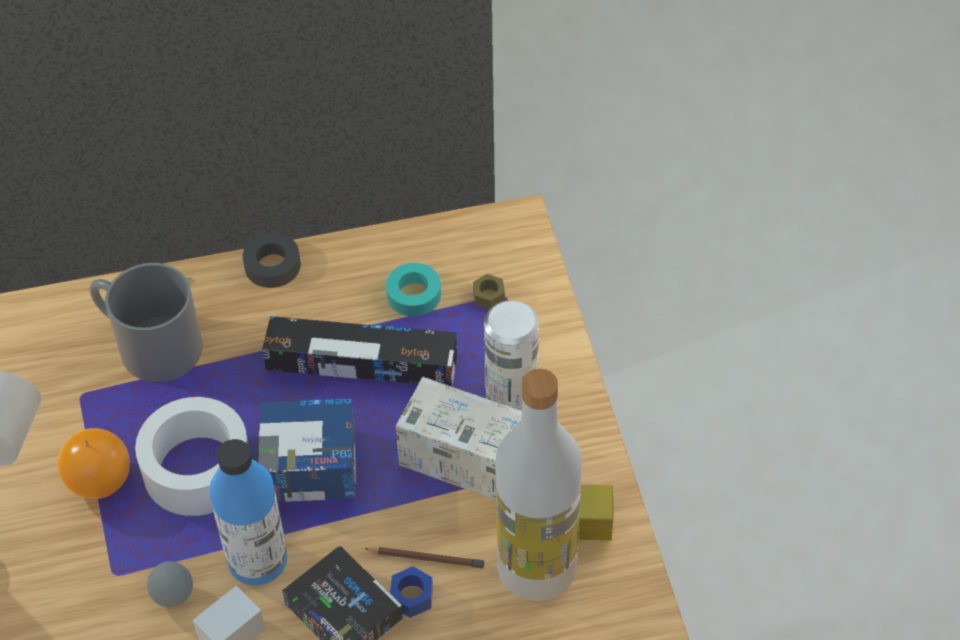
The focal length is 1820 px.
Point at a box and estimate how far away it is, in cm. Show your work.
Location: (342, 600)
Endpoints: (314, 633), (370, 576)
Apparent size = sqrt((370 - 314)**2 + (633 - 576)**2) = 80 px
True size ~ 7.4 cm
Distance from the camera = focal length * true size / apparent size = 1820 * 7.4 / 80 = 168.3 cm
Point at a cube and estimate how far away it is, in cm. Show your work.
Location: (596, 512)
Endpoints: (595, 539), (597, 485)
Apparent size = sqrt((597 - 595)**2 + (539 - 485)**2) = 54 px
True size ~ 5.2 cm
Distance from the camera = focal length * true size / apparent size = 1820 * 5.2 / 54 = 175.3 cm
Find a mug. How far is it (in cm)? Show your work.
Location: (151, 307)
Endpoints: (131, 267), (171, 379)
Apparent size = sqrt((171 - 131)**2 + (379 - 267)**2) = 119 px
True size ~ 12.2 cm
Distance from the camera = focal length * true size / apparent size = 1820 * 12.2 / 119 = 186.6 cm
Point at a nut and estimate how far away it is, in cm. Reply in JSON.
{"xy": [485, 285], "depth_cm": 193.9}
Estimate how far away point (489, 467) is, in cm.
174.3
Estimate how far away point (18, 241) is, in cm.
231.1
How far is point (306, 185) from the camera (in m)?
2.351
